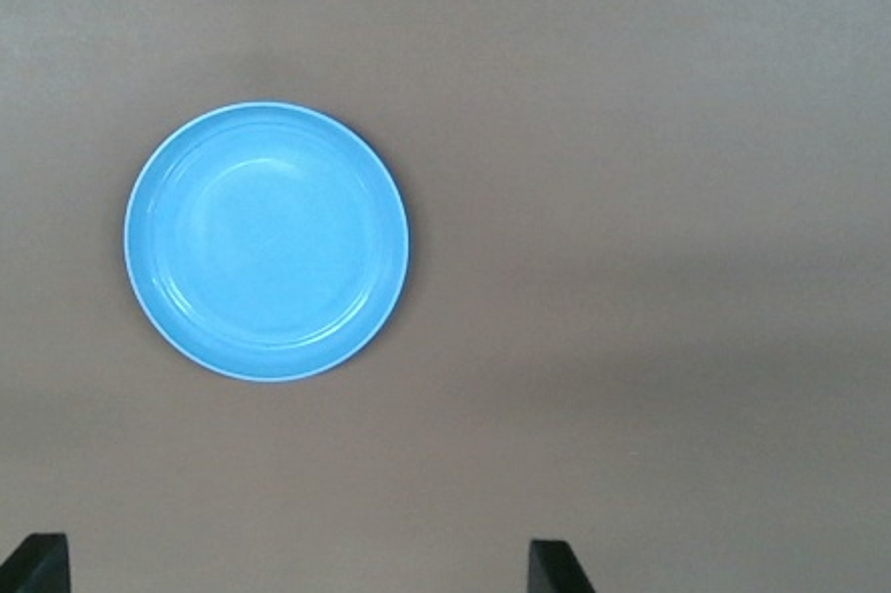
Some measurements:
Query: What's the horizontal offset of the plate at (264, 222) from the tool tip in this view (cm)?
Result: 5.2 cm left, more or less.
Query: How far off is the plate at (264, 222) from whoever took this picture (cm)?
Result: The depth is 56.3 cm.
